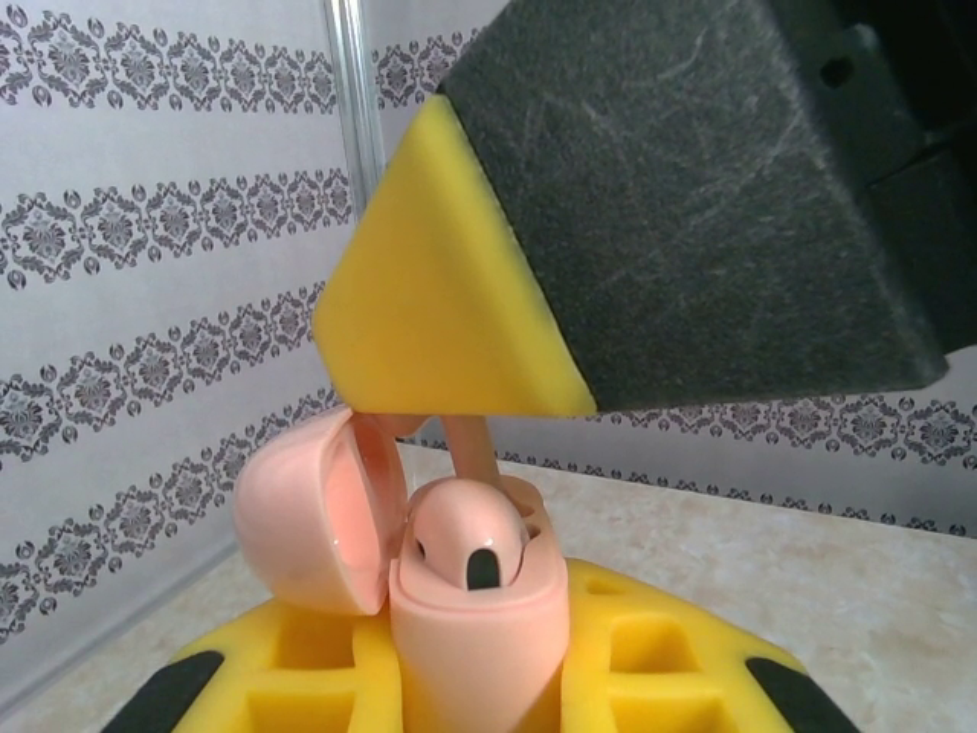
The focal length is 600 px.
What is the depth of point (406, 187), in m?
0.061
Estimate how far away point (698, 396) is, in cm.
5.7
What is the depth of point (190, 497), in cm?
61.6
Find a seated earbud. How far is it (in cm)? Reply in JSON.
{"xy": [469, 533], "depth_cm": 6.5}
